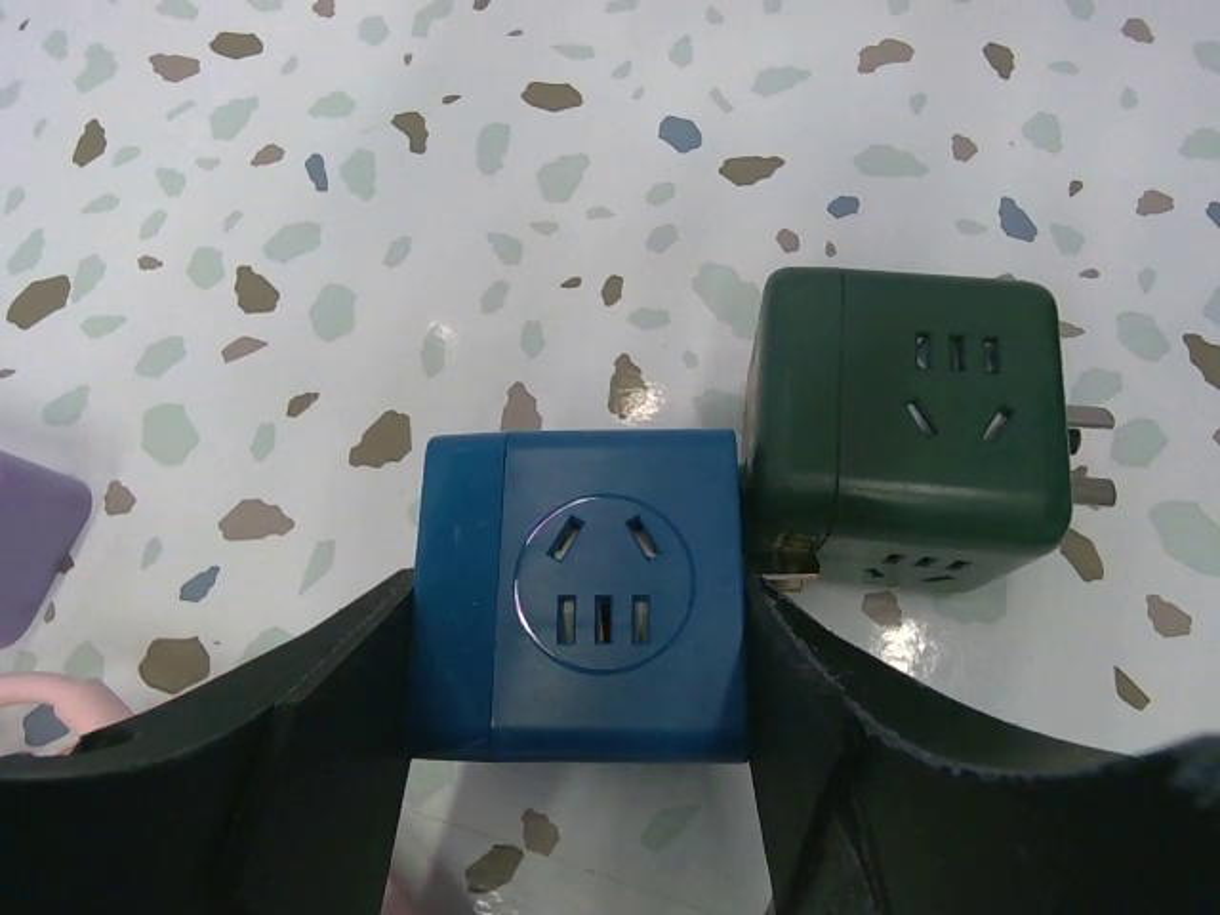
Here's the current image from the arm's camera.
- Edge to edge, how wide is the blue cube-shaped plastic socket adapter located at (582, 580)?
[A] 0.038 m
[B] 0.026 m
[C] 0.018 m
[D] 0.057 m
- D
- Give the depth of the blue cube-shaped plastic socket adapter located at (582, 580) relative to the camera.
[A] 0.129 m
[B] 0.555 m
[C] 1.151 m
[D] 0.268 m
- A
- Not the pixel distance, the real one: how far is the dark green cube adapter located at (908, 443) from the blue cube-shaped plastic socket adapter located at (582, 580)?
[A] 0.620 m
[B] 0.064 m
[C] 0.291 m
[D] 0.137 m
- B
